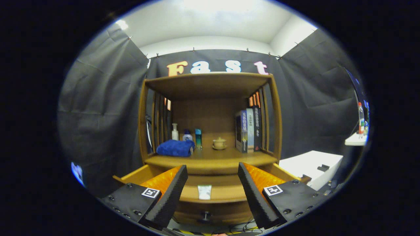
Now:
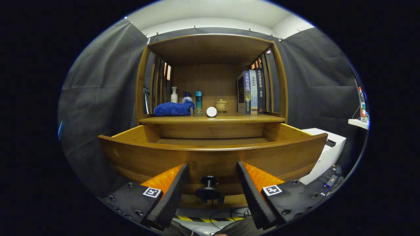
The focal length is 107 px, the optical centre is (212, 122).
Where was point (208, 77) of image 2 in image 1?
[207, 113]
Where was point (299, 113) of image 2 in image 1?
[297, 137]
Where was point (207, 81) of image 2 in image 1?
[206, 117]
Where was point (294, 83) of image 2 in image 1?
[290, 107]
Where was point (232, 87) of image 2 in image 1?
[231, 123]
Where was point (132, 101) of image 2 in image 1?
[133, 130]
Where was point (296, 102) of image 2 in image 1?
[294, 126]
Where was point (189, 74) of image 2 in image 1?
[188, 109]
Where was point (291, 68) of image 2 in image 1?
[287, 92]
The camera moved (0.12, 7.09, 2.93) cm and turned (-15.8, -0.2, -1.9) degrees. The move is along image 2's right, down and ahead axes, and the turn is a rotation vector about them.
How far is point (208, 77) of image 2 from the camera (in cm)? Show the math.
Match in image 1: (207, 113)
Lens distortion: too large to triangulate
Depth by eye ≈ 68.5 cm
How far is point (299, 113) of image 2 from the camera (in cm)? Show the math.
Match in image 1: (297, 137)
Lens distortion: too large to triangulate
Depth by eye ≈ 87.2 cm
